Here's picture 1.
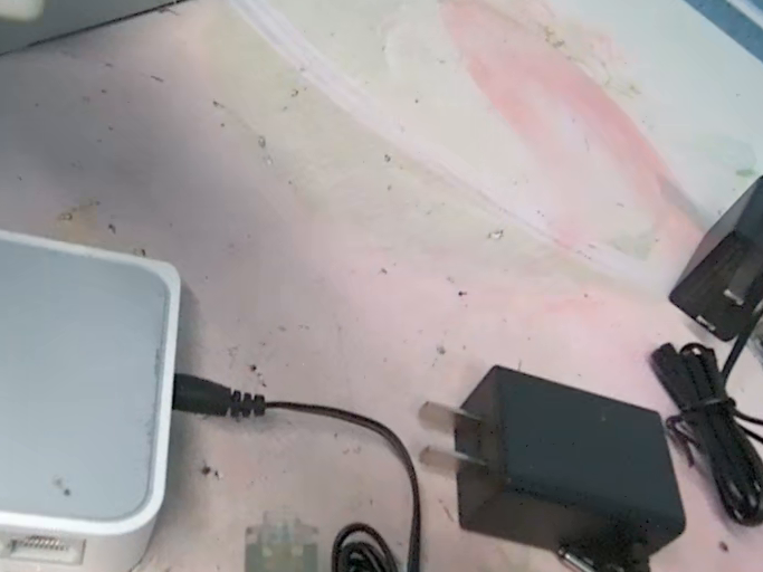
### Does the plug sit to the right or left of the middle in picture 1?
right

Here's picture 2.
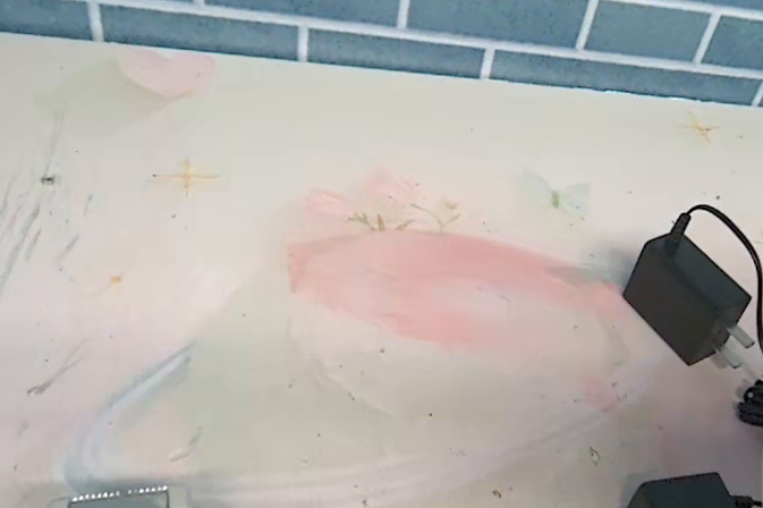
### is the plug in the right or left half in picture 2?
right

